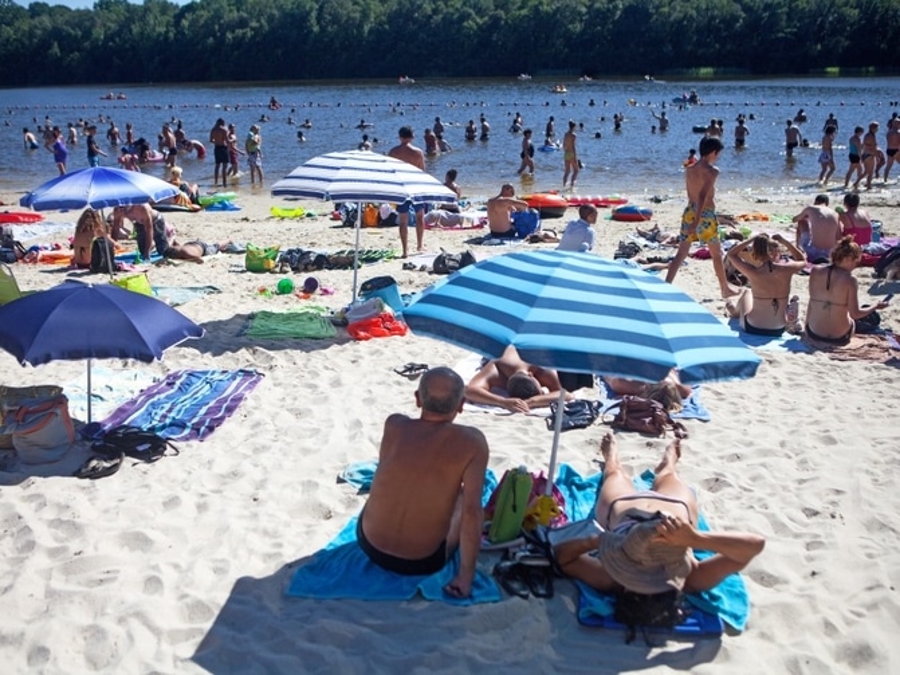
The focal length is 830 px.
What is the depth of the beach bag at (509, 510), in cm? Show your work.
Endpoints: (519, 466), (497, 544)
Actual size ~ 37.5 cm
Size in the image = sqrt((519 - 497)**2 + (544 - 466)**2) = 81 px
Distance = focal length * actual size / size in the image = 830 * 37.5 / 81 = 384.3 cm
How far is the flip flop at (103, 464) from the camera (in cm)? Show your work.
Endpoints: (77, 470), (121, 466)
Actual size ~ 24.9 cm
Size in the image = sqrt((121 - 77)**2 + (470 - 466)**2) = 44 px
Distance = focal length * actual size / size in the image = 830 * 24.9 / 44 = 469.7 cm
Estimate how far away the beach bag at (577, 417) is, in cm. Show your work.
Endpoints: (546, 418), (600, 410)
Actual size ~ 35.4 cm
Size in the image = sqrt((600 - 546)**2 + (418 - 410)**2) = 55 px
Distance = focal length * actual size / size in the image = 830 * 35.4 / 55 = 534.2 cm
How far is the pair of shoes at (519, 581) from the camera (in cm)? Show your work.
Endpoints: (492, 573), (553, 582)
Actual size ~ 26.9 cm
Size in the image = sqrt((553 - 492)**2 + (582 - 573)**2) = 62 px
Distance = focal length * actual size / size in the image = 830 * 26.9 / 62 = 360.1 cm
